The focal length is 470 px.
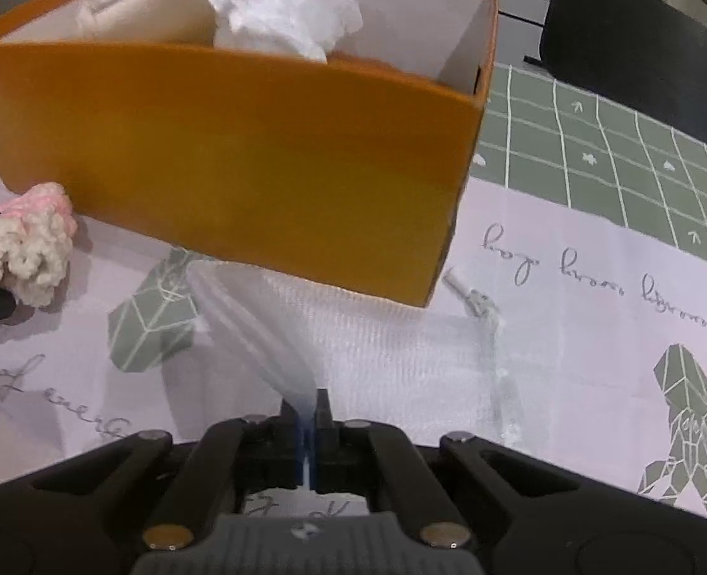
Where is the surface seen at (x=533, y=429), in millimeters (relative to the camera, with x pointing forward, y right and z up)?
(194, 81, -63)

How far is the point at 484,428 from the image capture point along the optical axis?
0.190 metres

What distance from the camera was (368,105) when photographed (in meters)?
0.147

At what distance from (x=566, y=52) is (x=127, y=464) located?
0.612 m

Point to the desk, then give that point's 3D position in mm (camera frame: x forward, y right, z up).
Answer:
(631, 305), at (247, 167, -10)

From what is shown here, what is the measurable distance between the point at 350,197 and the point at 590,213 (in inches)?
8.00

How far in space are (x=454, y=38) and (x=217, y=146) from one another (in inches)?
8.65

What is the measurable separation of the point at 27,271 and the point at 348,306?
0.147 meters

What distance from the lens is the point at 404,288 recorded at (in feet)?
0.691

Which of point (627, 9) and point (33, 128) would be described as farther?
point (627, 9)

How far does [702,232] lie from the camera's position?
0.304 meters

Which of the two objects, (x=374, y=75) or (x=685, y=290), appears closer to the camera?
(x=374, y=75)

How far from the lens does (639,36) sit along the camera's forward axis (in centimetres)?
44.3

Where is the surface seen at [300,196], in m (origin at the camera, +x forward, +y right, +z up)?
(0.185, -0.021, 0.036)

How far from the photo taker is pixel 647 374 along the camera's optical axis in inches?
8.54

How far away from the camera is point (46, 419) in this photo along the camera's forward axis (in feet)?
0.557

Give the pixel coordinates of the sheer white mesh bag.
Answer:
[379, 349]

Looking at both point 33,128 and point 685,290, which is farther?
point 685,290

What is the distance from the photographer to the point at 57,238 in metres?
0.182
